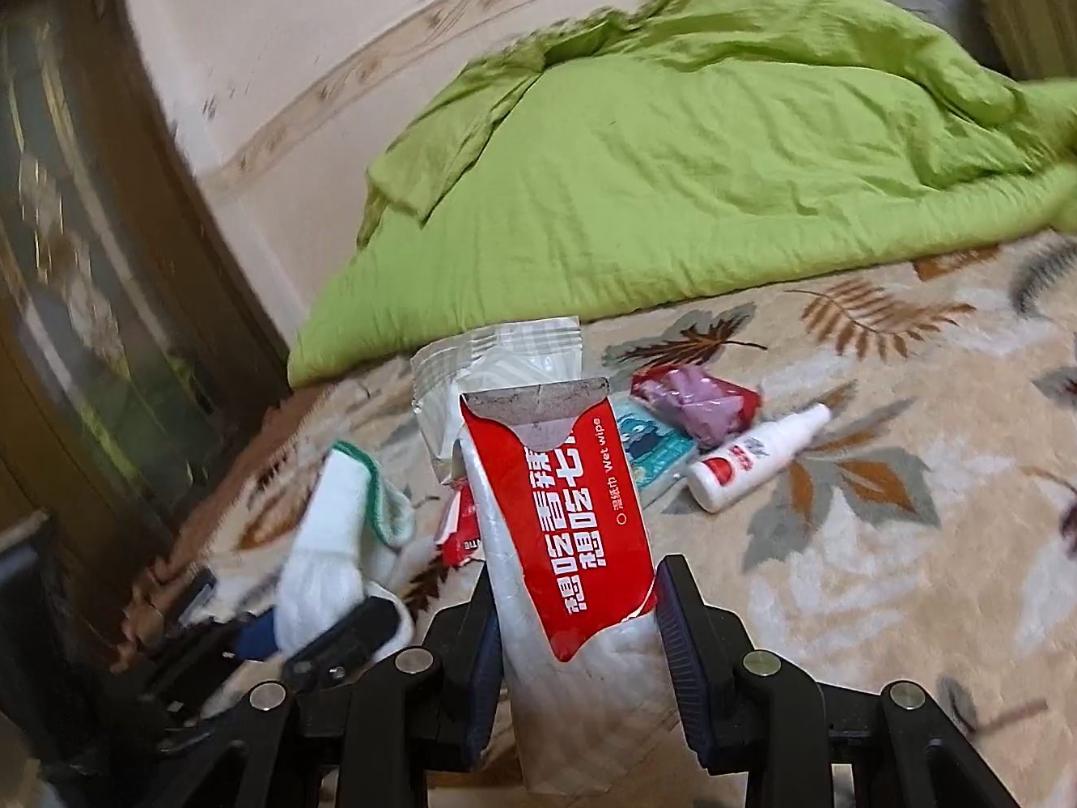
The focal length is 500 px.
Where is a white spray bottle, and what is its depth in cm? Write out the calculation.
Pixel: (753, 459)
Edges: (747, 430), (775, 474)
Span in pixels = sqrt((775 - 747)^2 + (474 - 430)^2) = 52 px
Actual span ≈ 2.9 cm
Depth = focal length * actual span / span in pixels = 500 * 2.9 / 52 = 27.9 cm
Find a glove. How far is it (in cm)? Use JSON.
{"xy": [333, 566], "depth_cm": 16.9}
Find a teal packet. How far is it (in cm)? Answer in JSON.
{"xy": [650, 449], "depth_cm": 30.4}
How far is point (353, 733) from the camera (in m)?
0.058
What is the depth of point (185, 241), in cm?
80.2
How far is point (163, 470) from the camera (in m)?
0.733
